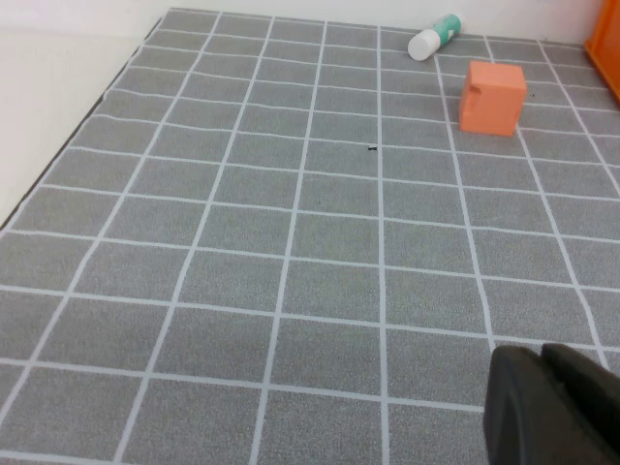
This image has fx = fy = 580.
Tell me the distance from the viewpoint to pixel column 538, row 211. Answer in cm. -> 34.9
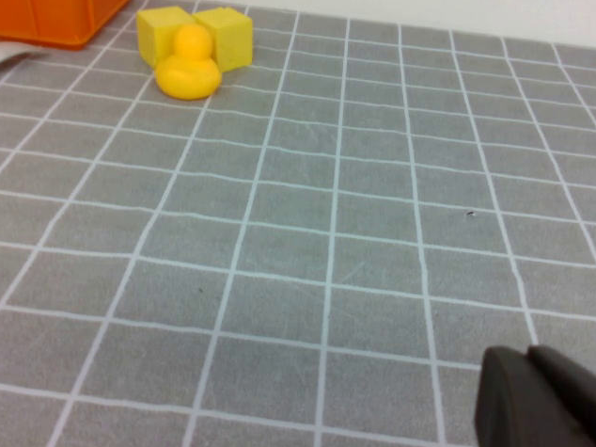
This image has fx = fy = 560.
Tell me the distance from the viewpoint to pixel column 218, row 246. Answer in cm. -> 30.2
